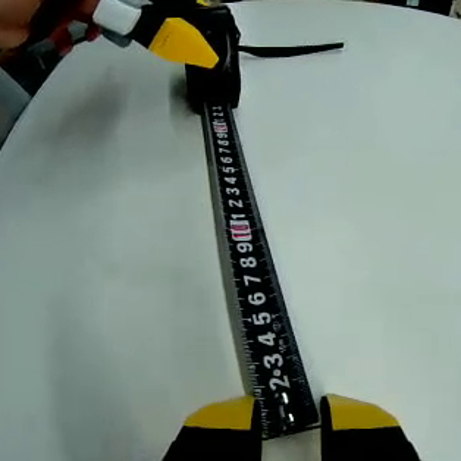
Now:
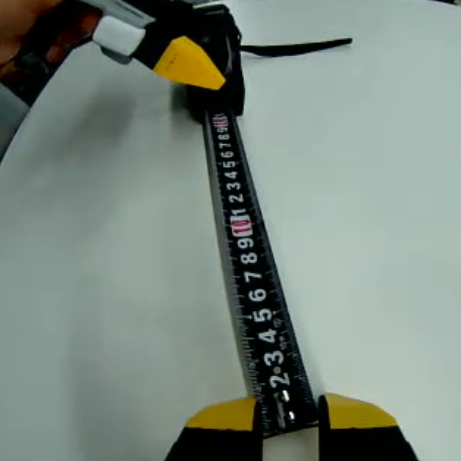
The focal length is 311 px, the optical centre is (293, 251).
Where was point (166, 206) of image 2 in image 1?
[164, 191]
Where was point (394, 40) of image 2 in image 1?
[387, 47]
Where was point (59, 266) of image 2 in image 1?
[56, 246]
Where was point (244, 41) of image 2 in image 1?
[242, 42]
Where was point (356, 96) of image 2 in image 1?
[348, 98]
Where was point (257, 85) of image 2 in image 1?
[254, 85]
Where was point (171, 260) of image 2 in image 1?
[166, 241]
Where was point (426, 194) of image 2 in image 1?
[411, 189]
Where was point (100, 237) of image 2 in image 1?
[98, 219]
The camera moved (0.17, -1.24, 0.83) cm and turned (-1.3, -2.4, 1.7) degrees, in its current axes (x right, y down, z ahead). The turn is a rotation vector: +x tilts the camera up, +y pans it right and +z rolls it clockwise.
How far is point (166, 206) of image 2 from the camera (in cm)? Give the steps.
In image 1: (164, 191)
Lens distortion: too large to triangulate
Depth ≈ 18.0 cm
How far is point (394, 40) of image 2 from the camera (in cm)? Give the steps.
In image 1: (387, 47)
Lens distortion: too large to triangulate
Depth ≈ 32.7 cm
